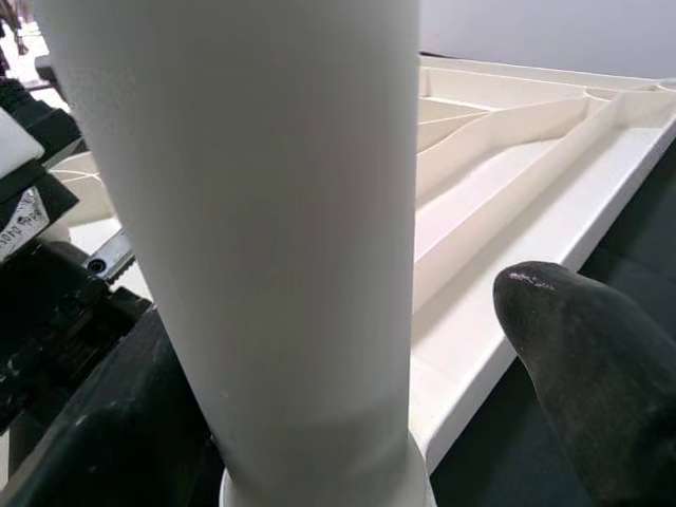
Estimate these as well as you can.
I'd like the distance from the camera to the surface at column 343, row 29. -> 42 mm
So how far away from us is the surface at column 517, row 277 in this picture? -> 89 mm
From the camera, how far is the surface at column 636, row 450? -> 59 mm
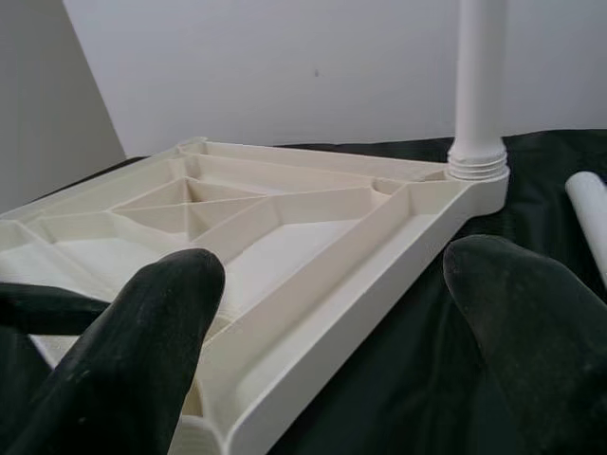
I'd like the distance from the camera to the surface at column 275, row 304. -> 215 mm
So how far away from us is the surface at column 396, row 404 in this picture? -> 186 mm
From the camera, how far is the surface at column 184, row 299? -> 77 mm
